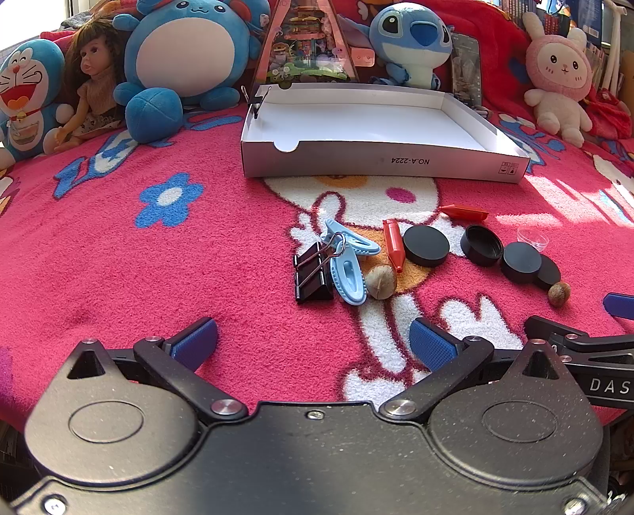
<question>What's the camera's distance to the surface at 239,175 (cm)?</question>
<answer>roughly 25.9 centimeters</answer>
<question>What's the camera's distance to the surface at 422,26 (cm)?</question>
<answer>roughly 33.8 centimeters</answer>
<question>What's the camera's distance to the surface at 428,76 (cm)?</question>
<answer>roughly 41.1 centimeters</answer>
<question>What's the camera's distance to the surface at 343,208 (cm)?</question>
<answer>roughly 22.3 centimeters</answer>
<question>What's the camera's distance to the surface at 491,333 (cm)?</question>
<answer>roughly 14.6 centimeters</answer>
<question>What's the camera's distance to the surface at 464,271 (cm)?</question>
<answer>roughly 18.1 centimeters</answer>
